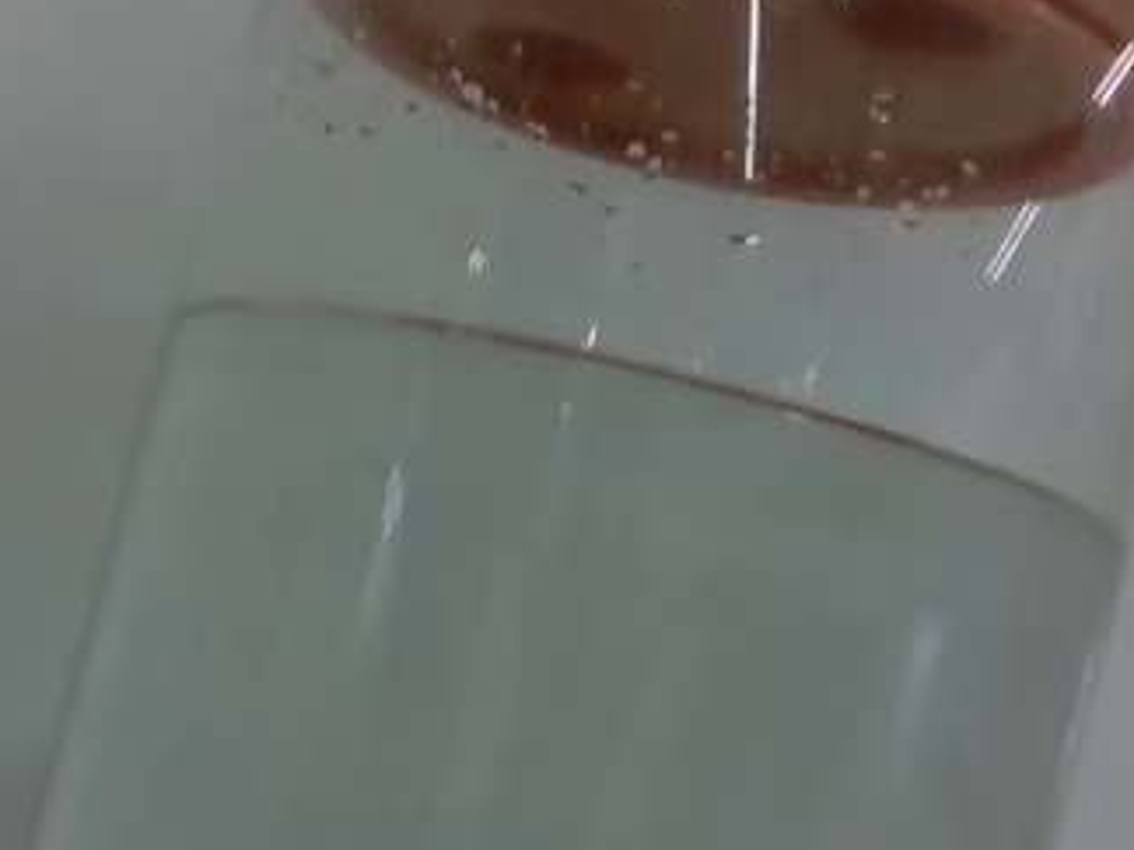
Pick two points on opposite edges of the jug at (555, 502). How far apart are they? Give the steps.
True span ≈ 13.9 cm
Edge pixels: (151, 408), (1105, 632)
Span in the image = sqrt((1105 - 151)^2 + (632 - 408)^2) = 980 px
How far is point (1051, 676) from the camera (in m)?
0.292
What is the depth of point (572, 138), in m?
0.286
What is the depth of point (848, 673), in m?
0.272
